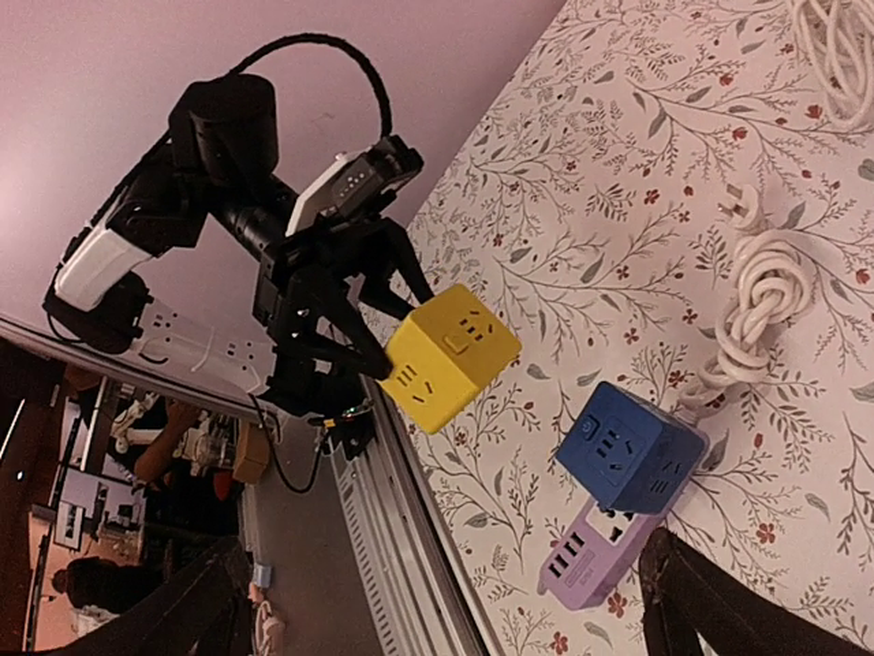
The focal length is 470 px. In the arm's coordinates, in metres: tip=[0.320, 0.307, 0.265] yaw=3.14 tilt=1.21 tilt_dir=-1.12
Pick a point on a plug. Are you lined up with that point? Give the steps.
Plug: pixel (451, 347)
Where the gripper would land if lowered vertically: (745, 541)
Gap right in the picture ≈ -0.082 m
Gap up in the picture ≈ 0.122 m
Picture right, in the arm's axes = (cos(yaw), sin(yaw)) = (cos(3.14), sin(3.14)) = (-1.000, 0.002)
Picture up, in the arm's axes = (-sin(yaw), cos(yaw)) = (-0.002, -1.000)
Move = gap right × picture right + gap up × picture up = -0.082 × (-1.000, 0.002) + 0.122 × (-0.002, -1.000) = (0.082, -0.122) m
Target = tip + move = (0.320, 0.307) + (0.082, -0.122) = (0.402, 0.185) m
Distance to move = √(0.082² + (-0.122)²) = 0.147 m
Lined up (within 0.02 m)? 0.147 ≥ 0.02, so no
